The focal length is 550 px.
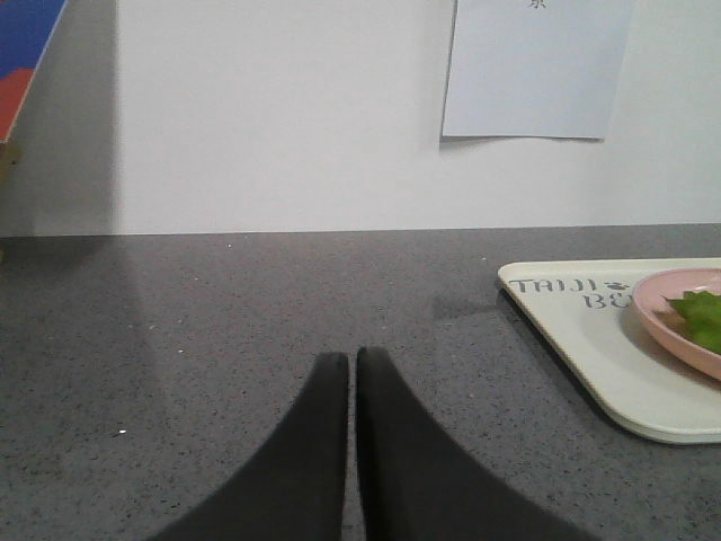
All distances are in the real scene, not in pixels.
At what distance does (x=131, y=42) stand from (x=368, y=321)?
16.48 inches

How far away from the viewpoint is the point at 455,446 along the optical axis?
3.15 inches

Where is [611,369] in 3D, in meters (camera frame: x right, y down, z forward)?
(0.183, 0.085, 0.385)

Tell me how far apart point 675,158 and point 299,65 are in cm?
48.9

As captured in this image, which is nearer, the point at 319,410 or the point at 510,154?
the point at 319,410

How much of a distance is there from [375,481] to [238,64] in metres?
0.618

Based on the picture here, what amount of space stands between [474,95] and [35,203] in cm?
53.5

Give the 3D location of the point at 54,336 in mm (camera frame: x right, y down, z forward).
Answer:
(-221, 68, 424)

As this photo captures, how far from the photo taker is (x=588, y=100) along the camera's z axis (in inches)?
26.68

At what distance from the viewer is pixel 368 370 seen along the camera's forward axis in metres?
0.104

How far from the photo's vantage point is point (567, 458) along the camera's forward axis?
0.977 feet

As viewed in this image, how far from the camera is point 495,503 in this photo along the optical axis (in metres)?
0.065

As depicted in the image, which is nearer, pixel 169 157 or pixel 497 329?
pixel 497 329

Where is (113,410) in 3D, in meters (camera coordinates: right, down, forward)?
(-0.139, 0.098, 0.333)

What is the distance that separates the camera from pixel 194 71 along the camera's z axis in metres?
0.637

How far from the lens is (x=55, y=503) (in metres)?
0.262

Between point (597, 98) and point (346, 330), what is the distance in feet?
1.511

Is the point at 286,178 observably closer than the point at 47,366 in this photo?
No

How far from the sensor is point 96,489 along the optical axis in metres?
0.271

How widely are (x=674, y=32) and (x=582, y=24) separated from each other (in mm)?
116

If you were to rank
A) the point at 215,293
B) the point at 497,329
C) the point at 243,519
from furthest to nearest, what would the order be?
the point at 215,293 → the point at 497,329 → the point at 243,519

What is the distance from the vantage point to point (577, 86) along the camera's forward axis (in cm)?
67.1

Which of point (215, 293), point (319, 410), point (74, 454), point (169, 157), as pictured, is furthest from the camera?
point (169, 157)
